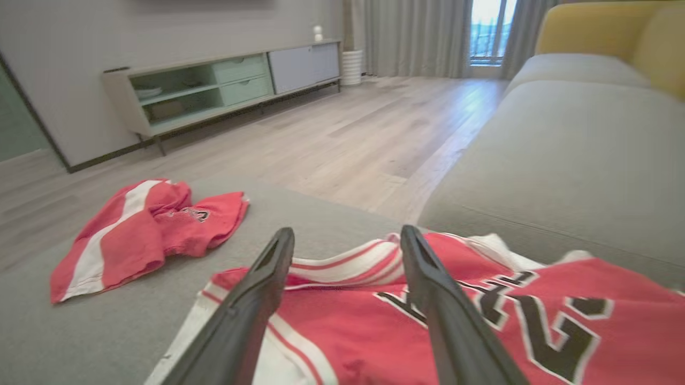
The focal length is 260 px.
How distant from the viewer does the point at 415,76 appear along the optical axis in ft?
10.900

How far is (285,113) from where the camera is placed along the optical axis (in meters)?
2.299

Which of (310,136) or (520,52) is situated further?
(520,52)

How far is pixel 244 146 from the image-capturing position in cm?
169.6

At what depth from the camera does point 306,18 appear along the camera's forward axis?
263.5 cm

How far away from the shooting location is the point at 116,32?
1.538 metres

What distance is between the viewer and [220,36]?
2.039 m

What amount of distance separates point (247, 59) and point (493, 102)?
1.940 metres

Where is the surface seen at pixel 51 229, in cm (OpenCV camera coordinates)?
(-129.6, 6.9, 111.1)

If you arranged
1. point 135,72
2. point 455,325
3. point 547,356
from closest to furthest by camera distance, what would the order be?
1. point 455,325
2. point 547,356
3. point 135,72

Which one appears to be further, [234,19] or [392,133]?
[234,19]

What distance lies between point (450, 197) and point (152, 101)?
184.6 cm

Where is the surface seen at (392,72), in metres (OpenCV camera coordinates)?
(0.648, -1.856, 3.449)

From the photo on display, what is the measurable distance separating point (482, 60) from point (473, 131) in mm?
2030

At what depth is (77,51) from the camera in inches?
55.94

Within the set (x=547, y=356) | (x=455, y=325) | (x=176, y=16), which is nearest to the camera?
(x=455, y=325)

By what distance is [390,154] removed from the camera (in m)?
1.427

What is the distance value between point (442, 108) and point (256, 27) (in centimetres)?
173.1

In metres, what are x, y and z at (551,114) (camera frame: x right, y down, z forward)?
(0.533, -0.253, 0.656)

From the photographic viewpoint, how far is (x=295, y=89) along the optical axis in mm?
2322

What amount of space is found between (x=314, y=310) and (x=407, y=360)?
78 millimetres

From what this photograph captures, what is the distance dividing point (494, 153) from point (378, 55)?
3.519 m

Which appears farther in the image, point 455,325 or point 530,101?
point 530,101
